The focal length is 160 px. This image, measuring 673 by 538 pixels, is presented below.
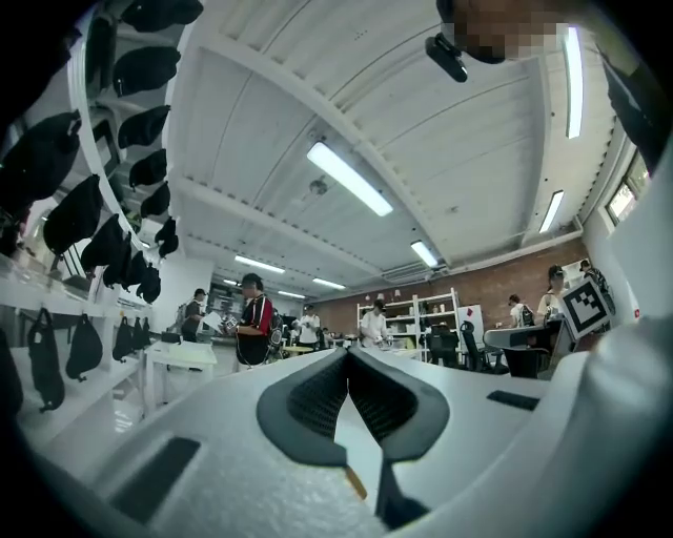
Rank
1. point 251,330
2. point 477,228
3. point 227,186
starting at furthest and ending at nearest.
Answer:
1. point 477,228
2. point 227,186
3. point 251,330

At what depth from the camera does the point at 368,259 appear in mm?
3975

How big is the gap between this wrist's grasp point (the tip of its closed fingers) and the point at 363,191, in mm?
1766

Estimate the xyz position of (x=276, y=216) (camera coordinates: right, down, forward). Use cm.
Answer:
(-110.7, -90.9, 254.2)

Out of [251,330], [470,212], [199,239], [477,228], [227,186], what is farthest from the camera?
[199,239]

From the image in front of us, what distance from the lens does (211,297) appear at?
4075 mm

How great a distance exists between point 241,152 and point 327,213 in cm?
148.8

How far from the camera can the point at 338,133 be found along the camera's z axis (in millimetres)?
1305

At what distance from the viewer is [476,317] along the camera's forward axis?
8.820 feet

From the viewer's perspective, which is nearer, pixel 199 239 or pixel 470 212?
pixel 470 212

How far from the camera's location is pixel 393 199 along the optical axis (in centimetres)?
211.6

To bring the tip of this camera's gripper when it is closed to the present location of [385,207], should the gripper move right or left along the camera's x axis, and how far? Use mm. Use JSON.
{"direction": "right", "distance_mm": 532}

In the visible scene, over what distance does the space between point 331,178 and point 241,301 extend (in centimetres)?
470.0

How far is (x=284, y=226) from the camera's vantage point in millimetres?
2661

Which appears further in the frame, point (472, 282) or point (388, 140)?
point (472, 282)

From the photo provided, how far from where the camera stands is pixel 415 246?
262.6cm

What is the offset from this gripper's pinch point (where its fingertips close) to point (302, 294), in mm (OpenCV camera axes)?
(-1204, 726, 4739)

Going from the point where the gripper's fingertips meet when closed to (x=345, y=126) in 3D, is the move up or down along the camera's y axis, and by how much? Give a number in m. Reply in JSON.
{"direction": "up", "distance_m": 1.289}

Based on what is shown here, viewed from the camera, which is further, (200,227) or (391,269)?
(391,269)

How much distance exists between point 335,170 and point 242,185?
143.3cm

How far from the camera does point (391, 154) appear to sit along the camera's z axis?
149.7 cm

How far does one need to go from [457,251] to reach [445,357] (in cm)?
268.0

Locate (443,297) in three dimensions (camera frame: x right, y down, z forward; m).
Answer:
(2.448, 0.672, 3.397)

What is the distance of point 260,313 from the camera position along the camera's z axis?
56.52 inches

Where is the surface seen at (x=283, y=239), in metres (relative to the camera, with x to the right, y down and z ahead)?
(-1.171, -0.632, 3.114)

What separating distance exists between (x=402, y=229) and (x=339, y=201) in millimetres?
1325

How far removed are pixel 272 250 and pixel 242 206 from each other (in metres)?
1.504
